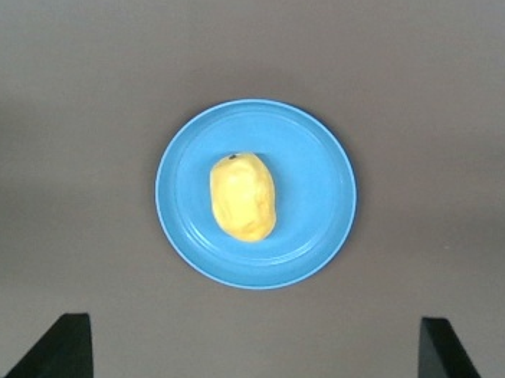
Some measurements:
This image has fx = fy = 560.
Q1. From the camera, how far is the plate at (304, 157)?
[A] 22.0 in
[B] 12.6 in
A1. A

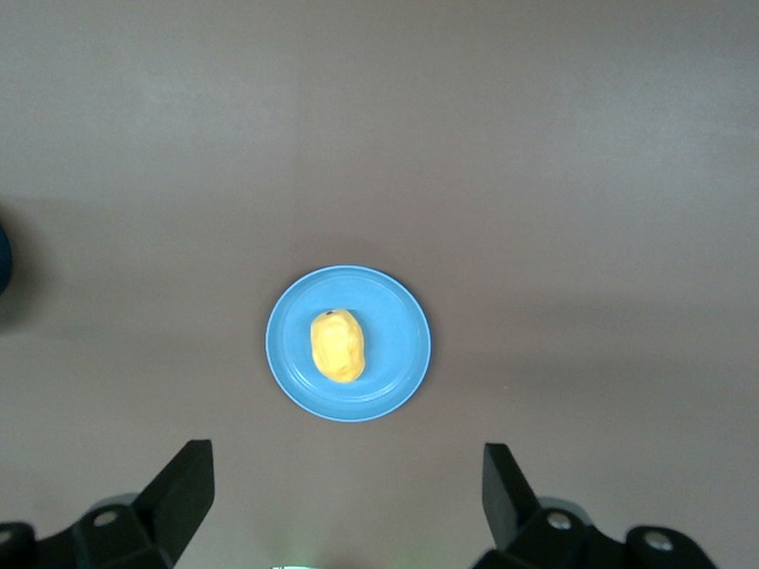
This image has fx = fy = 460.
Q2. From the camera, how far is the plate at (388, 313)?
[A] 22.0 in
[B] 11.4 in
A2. A

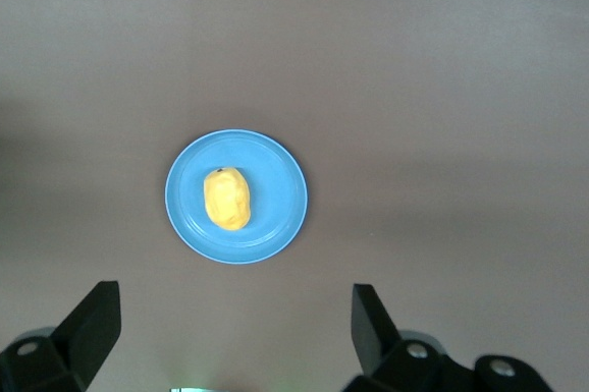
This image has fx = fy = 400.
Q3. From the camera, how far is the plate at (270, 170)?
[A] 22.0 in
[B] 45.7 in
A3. A

